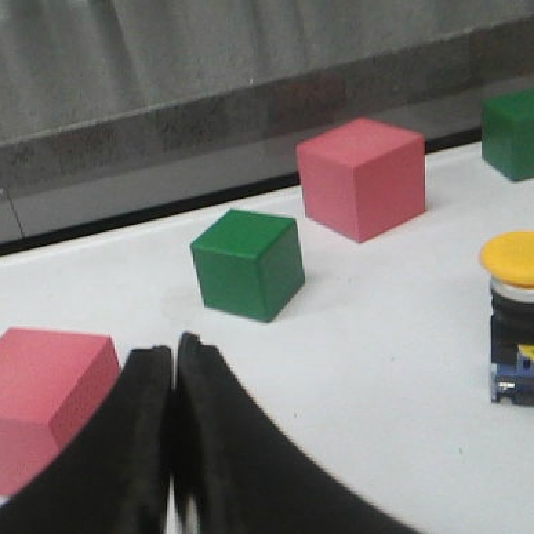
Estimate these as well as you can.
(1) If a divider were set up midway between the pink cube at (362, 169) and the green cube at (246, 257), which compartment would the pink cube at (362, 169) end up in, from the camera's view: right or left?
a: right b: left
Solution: a
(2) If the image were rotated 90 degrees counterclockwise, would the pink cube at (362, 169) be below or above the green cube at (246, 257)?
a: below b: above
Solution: b
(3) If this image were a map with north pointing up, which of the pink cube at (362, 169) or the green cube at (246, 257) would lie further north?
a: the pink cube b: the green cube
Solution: a
